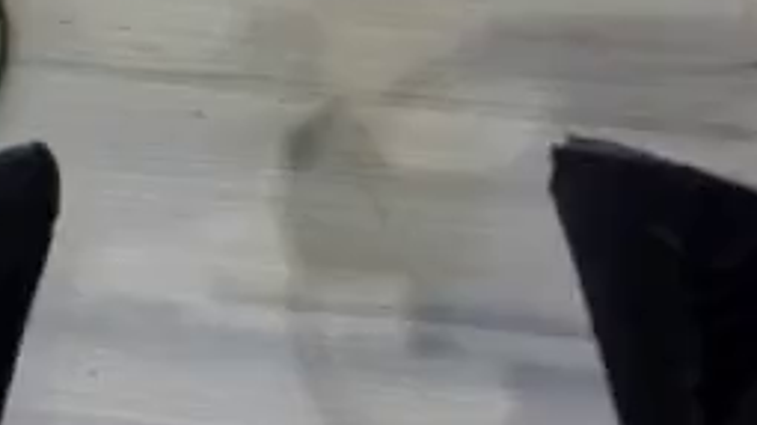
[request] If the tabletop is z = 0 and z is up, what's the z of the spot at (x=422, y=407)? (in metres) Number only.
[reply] 0.000
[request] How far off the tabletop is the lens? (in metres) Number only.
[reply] 0.457
